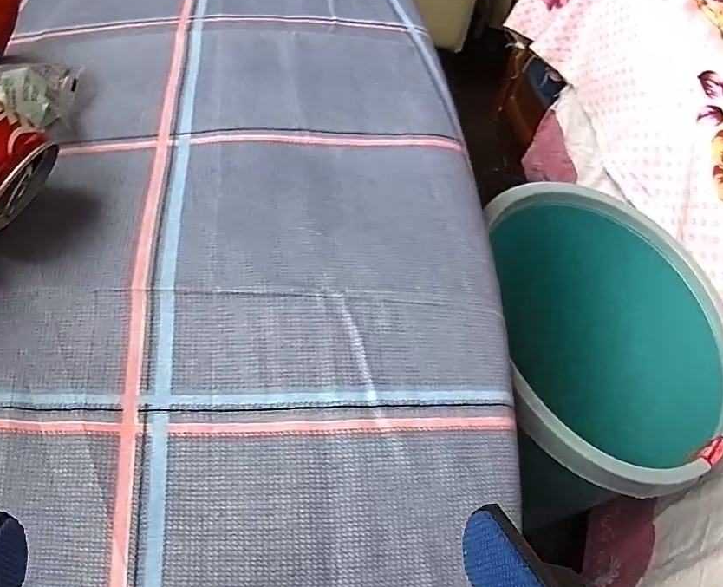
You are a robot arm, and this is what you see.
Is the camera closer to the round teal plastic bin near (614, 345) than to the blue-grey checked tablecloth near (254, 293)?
no
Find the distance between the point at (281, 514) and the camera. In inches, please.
6.6 inches
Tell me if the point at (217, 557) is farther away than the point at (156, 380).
no
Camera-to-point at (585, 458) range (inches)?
10.1 inches
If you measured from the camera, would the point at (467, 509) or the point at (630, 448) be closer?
the point at (467, 509)
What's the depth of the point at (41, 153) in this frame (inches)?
7.8 inches
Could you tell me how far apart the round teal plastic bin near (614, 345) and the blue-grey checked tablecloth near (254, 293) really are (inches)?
14.9 inches
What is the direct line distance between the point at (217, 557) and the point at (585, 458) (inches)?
7.8 inches
